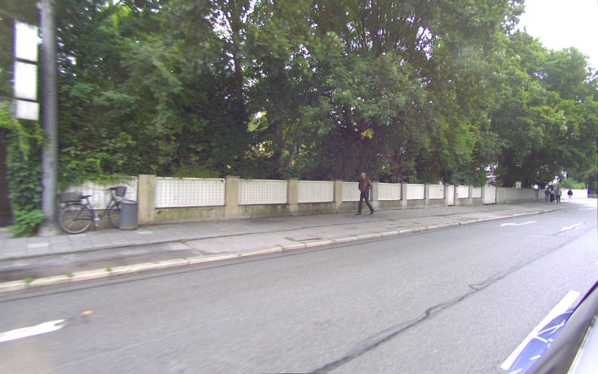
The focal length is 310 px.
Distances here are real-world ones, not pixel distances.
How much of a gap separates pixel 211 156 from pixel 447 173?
19.4 meters

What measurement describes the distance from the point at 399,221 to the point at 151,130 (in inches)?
386

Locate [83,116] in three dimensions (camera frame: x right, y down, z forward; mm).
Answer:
(-5479, -1667, 8015)

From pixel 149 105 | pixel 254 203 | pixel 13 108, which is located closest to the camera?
pixel 13 108

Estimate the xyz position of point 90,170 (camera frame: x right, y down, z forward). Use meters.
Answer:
(-5.46, -0.32, 8.26)

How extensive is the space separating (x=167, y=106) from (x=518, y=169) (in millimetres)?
39296

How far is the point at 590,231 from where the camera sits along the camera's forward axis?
11.2m

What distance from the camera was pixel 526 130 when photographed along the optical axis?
2301 cm

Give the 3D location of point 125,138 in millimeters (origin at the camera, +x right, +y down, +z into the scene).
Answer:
(-4726, -1207, 8599)

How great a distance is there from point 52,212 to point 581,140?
124 feet

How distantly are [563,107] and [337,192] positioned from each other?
25.2 m

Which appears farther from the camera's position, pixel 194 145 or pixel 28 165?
pixel 194 145

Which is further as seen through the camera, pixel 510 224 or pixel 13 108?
pixel 510 224

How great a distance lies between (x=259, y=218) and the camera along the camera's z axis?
11.2 metres

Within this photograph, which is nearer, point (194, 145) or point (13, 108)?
point (13, 108)

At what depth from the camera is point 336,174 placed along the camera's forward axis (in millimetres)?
14707

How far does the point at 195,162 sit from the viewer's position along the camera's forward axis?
404 inches

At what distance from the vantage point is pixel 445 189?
21.5 metres

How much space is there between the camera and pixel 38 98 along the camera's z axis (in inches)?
278

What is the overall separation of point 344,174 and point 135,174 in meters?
10.1

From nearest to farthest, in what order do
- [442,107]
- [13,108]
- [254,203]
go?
[13,108], [254,203], [442,107]

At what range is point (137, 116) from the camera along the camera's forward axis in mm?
8654

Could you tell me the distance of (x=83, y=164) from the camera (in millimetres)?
8054
